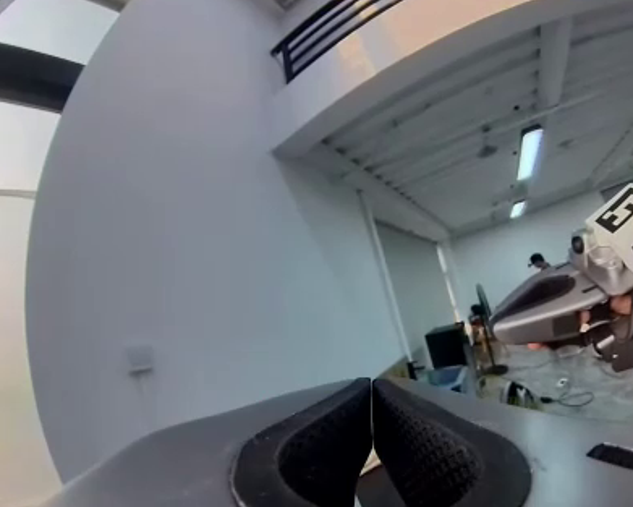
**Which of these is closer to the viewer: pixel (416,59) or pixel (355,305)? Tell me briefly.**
Pixel (416,59) is nearer the lens.

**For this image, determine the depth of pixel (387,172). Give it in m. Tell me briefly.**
It's roughly 2.64 meters from the lens.

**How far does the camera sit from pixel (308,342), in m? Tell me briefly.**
I'd estimate 1.33 meters.

